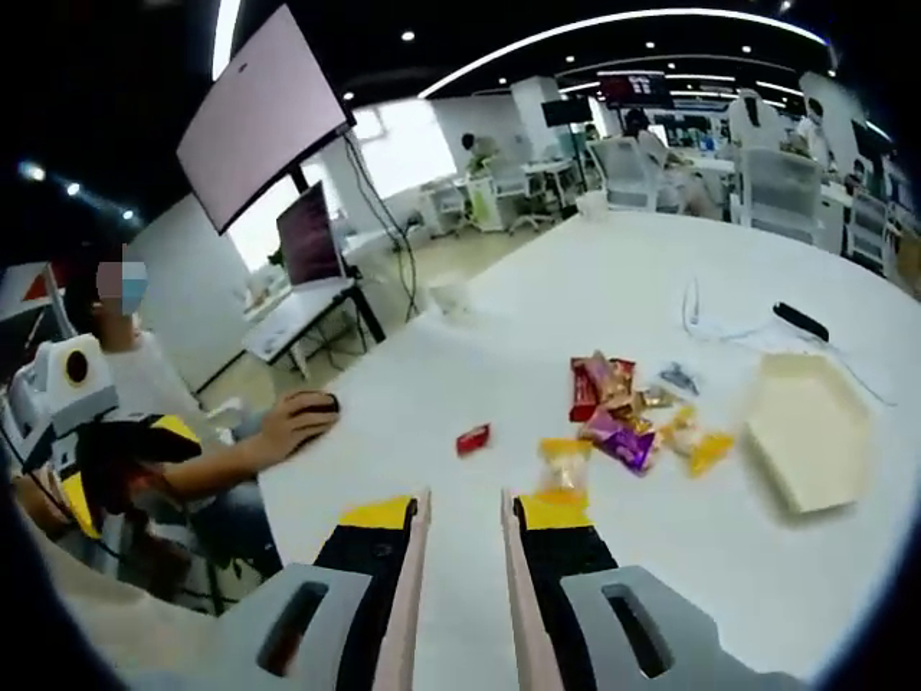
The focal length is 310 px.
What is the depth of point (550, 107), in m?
2.663
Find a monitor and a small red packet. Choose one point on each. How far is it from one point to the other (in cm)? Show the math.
Monitor: at (311, 255), depth ≈ 65.1 cm
Small red packet: at (471, 439), depth ≈ 31.9 cm
Difference across the image ≈ 51.2 cm
Depth difference = 65.1 − 31.9 = 33.2 cm
Total distance = √(difference across the image² + depth difference²) = √(51.2² + 33.2²) = 61.0 cm
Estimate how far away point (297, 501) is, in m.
0.327
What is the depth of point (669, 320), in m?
0.373
